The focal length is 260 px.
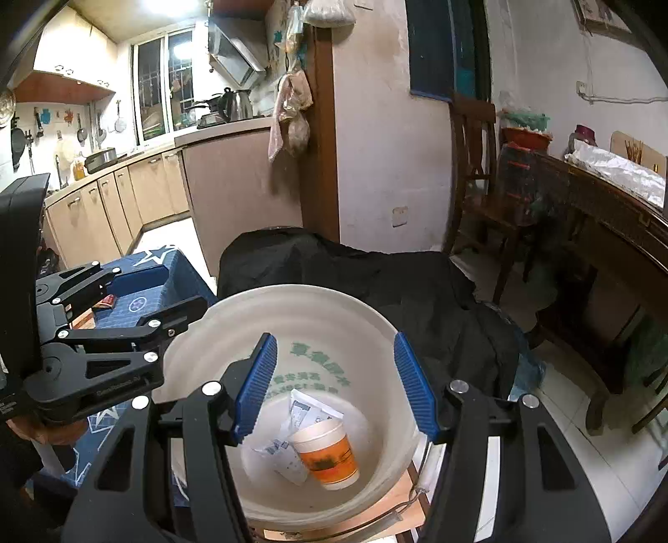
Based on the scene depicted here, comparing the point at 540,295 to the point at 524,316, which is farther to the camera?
the point at 540,295

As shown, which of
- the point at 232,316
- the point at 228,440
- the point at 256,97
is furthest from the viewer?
the point at 256,97

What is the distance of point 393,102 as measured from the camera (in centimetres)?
82.3

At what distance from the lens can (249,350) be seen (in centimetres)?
31.4

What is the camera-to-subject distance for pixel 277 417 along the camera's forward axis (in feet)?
1.120

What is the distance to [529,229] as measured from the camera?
89.8 centimetres

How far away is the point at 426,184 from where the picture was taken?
3.634ft

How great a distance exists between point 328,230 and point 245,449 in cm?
83.5

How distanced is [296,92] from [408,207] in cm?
70.6

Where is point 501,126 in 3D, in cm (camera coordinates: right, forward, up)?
(96.3, 107.6, 87.2)

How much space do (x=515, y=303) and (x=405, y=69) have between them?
1.163m

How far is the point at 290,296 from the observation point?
29.2 cm

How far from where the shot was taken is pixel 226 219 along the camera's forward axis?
106.0 cm

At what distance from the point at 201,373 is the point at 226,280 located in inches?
25.30

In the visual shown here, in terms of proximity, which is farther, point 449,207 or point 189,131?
point 189,131

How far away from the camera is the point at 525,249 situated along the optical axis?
121.1cm

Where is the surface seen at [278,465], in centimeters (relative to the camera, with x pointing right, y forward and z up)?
(-8.2, 28.0, -26.7)
